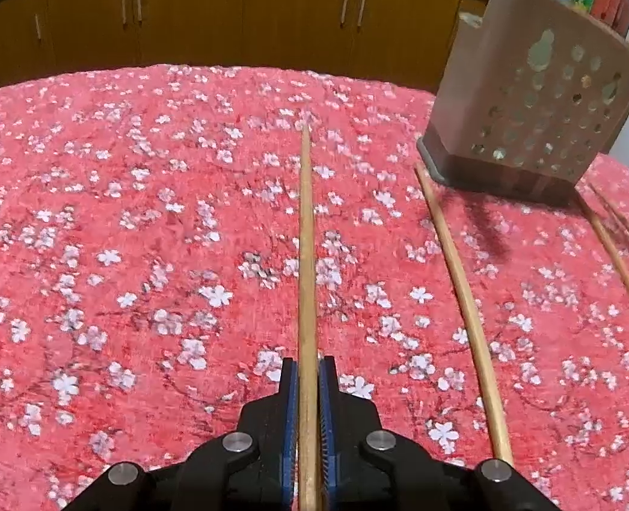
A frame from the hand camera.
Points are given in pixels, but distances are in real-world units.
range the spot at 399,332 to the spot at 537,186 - 17cm
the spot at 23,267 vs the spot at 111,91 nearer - the spot at 23,267
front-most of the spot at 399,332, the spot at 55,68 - the spot at 399,332
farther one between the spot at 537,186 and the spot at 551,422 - the spot at 537,186
